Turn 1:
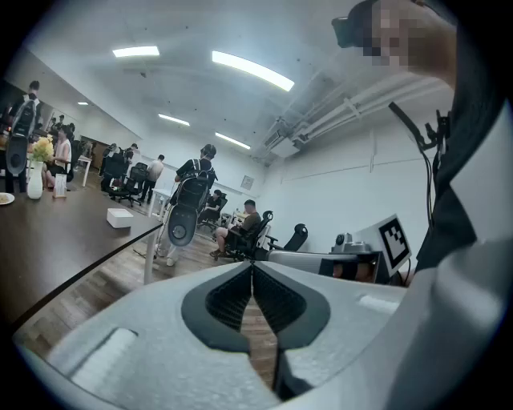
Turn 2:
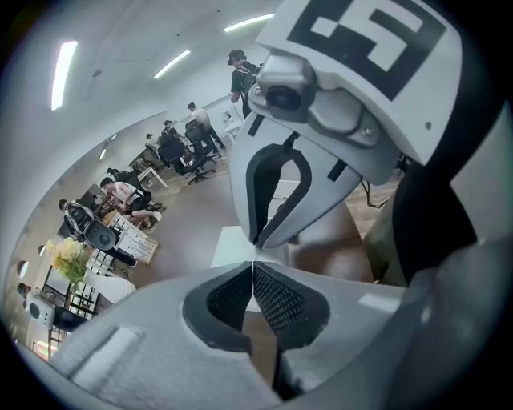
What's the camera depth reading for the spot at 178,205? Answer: About 1.9 ft from the camera.
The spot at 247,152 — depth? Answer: Around 0.3 ft.
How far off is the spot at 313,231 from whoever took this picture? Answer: 0.9 ft.
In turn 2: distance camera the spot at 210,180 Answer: About 2.1 ft.
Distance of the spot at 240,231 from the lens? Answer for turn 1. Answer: The spot at 240,231 sits about 6.6 ft away.
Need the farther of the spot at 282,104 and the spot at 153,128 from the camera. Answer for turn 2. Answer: The spot at 153,128, I'd say.
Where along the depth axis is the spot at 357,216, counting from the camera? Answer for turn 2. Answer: Its depth is about 3.2 ft.
